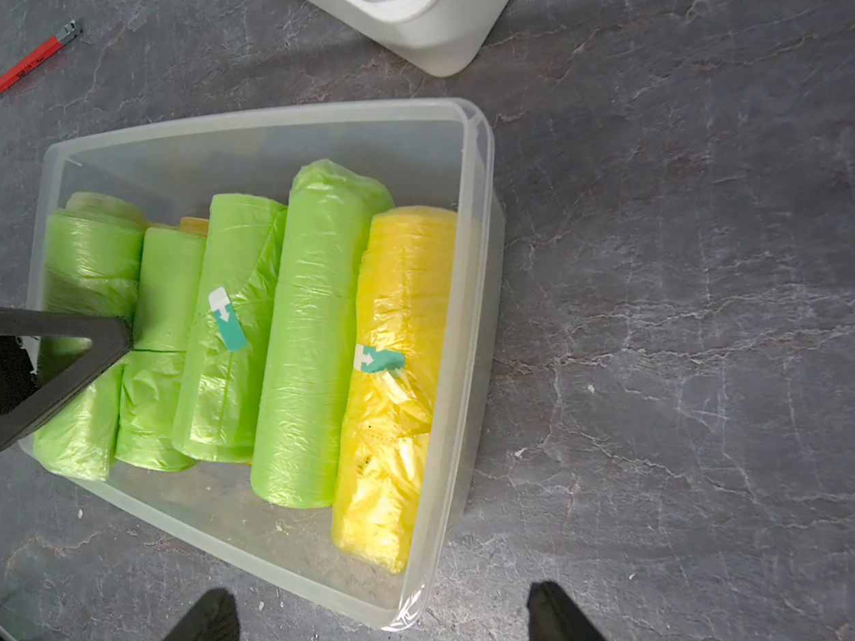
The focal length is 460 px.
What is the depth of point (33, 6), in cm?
49.4
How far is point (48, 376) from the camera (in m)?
0.241
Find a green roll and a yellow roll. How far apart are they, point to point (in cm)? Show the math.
Green roll: at (335, 202), depth ≈ 19.7 cm
Yellow roll: at (403, 285), depth ≈ 18.2 cm
Offset in the image plane ≈ 4.5 cm
Depth offset = 19.7 - 18.2 = 1.5 cm
Straight-line distance = √(offset in the image plane² + depth offset²) = √(4.5² + 1.5²) = 4.7 cm
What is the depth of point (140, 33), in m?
0.408
